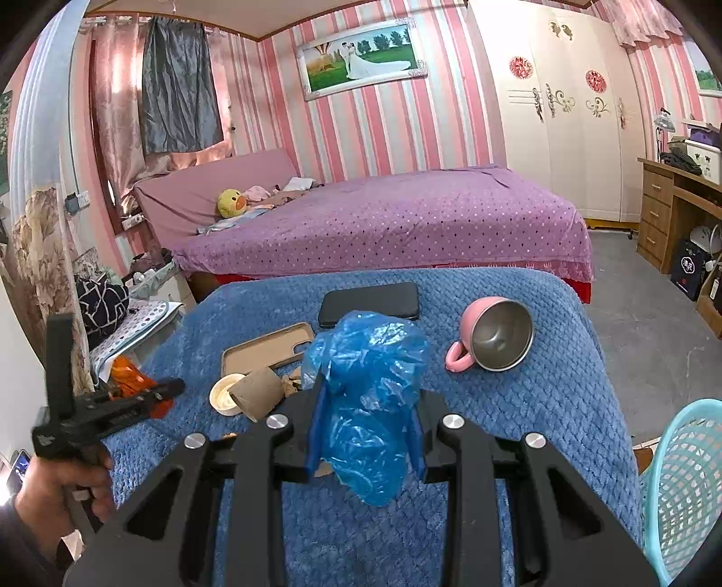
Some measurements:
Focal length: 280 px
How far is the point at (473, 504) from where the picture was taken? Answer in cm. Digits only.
4.5

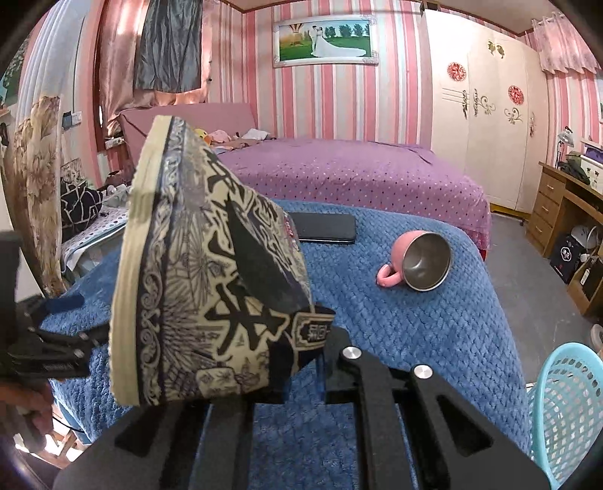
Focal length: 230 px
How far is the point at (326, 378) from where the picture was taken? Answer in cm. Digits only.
7.0

